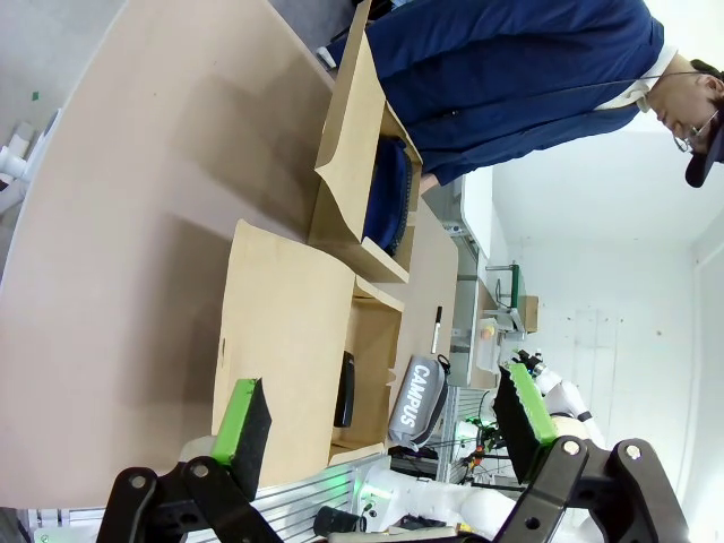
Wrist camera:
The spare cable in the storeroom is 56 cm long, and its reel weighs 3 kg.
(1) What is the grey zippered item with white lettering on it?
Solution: A pencil case
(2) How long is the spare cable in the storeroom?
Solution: 56 cm
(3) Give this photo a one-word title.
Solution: Boxes
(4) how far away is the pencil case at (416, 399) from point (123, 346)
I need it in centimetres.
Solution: 69.7 centimeters
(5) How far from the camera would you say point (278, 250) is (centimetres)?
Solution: 38.5 centimeters
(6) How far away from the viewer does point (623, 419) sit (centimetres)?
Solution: 282.1 centimeters
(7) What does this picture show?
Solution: A sideways view past a robot gripper's black and green fingers shows two open cardboard boxes and a grey pouch on a table, with a person in a navy jacket and dark cap standing beside it.
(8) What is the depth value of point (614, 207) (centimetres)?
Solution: 285.4 centimeters
